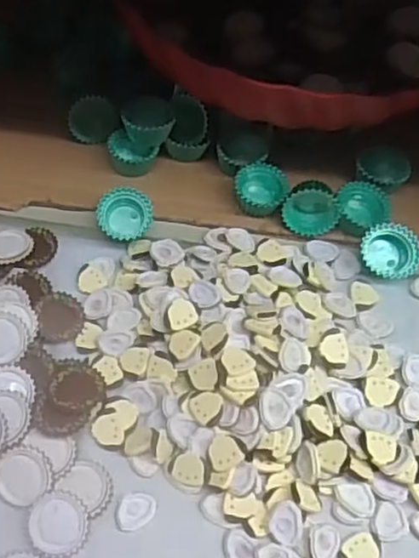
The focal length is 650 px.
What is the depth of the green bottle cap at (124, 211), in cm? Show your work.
Edge pixels: (95, 214), (153, 214)
Real size ≈ 3.4 cm
Size in pixels = 153 - 95 = 58 px
Distance from the camera = focal length · real size / size in pixels = 650 · 3.4 / 58 = 38.1 cm
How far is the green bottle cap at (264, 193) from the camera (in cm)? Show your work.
Edge pixels: (233, 189), (289, 189)
Real size ≈ 3.4 cm
Size in pixels = 289 - 233 = 56 px
Distance from the camera = focal length · real size / size in pixels = 650 · 3.4 / 56 = 39.5 cm
